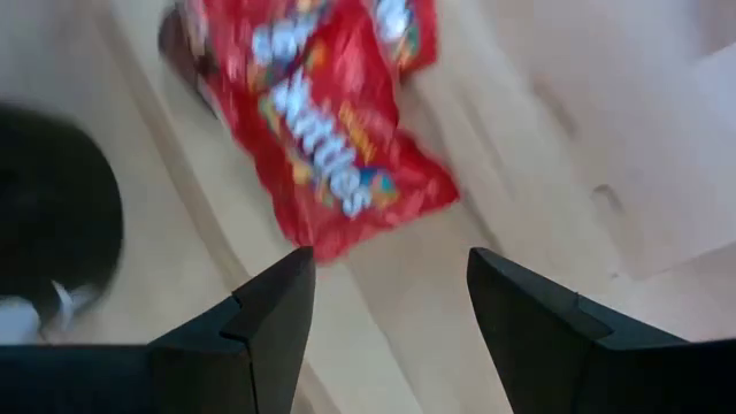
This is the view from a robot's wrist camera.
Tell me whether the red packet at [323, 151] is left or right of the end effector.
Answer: left
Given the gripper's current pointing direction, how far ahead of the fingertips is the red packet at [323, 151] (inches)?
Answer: 1.1
